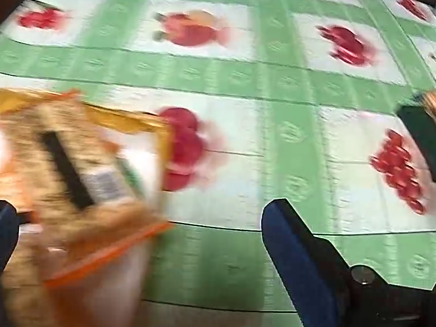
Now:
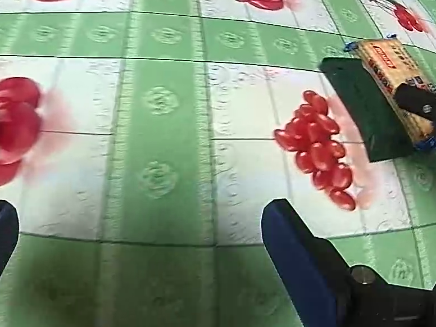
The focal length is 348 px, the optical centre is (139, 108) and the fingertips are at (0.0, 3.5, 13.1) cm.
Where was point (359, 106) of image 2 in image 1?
[424, 141]
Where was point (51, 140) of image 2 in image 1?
[215, 157]
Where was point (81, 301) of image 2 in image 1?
[251, 275]
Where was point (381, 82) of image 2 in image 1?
out of view
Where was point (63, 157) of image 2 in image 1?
[225, 170]
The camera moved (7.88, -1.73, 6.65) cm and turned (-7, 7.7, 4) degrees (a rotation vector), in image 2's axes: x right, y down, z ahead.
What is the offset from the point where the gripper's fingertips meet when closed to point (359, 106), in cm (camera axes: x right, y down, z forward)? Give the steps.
Match in image 1: (424, 141)
Lens distortion: too large to triangulate
Depth ≈ 22.6 cm
Right of the camera ≈ 16.7 cm
Down from the camera ≈ -0.2 cm
From the fingertips = (right, down, depth) - fingertips = (16.7, -0.2, 22.6) - (0.0, 3.5, 13.1) = (16.7, -3.7, 9.5) cm
If I closed now, would that point be between the fingertips? no
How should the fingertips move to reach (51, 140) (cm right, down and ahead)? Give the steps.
Match in image 1: (215, 157)
Lens distortion: small
Without the rotation = (215, 157) rotated by (7, -7.7, -4) degrees = (168, 110)
Shift in x = 168 - 51 = 117 px
Pixels from centre = 168 - 139 = 29 px
Depth = (focal length × move right - pixels from centre × move ahead) / shift = (348 × 7.88 - 29 × 6.65) / 117 = (2742.24 - 192.85) / 117 = 2549.39 / 117 = 21.8 cm
Right of the camera = (x - centre x) × depth / focal length = (51 - 139) × 21.8 / 348 = -5.5 cm
Down from the camera = (y - centre y) × depth / focal length = (140 - 108) × 21.8 / 348 = 2.0 cm
From the fingertips = (right, down, depth) - fingertips = (-5.5, 2.0, 21.8) - (0.0, 3.5, 13.1) = (-5.5, -1.5, 8.7) cm
If I closed now, would that point be between the fingertips? no
